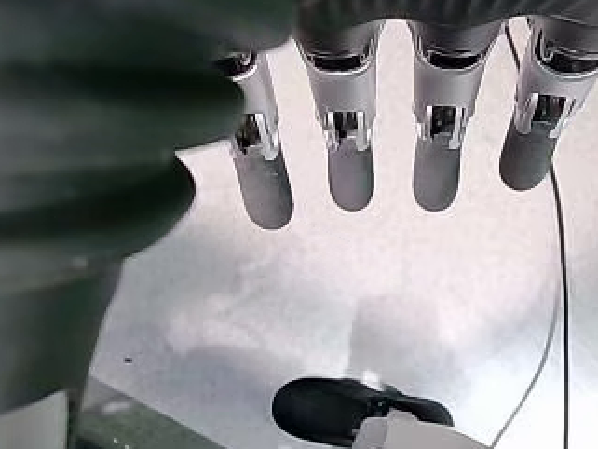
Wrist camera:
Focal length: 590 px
Which of these is closer to the viewer: the spot at pixel (258, 125) or the spot at pixel (541, 321)?
=> The spot at pixel (258, 125)
Which is more close to camera, the spot at pixel (379, 425) or the spot at pixel (539, 8)?
=> The spot at pixel (539, 8)
Which of the spot at pixel (392, 446) and the spot at pixel (71, 438) is at the front, depth-wise?
=> The spot at pixel (71, 438)
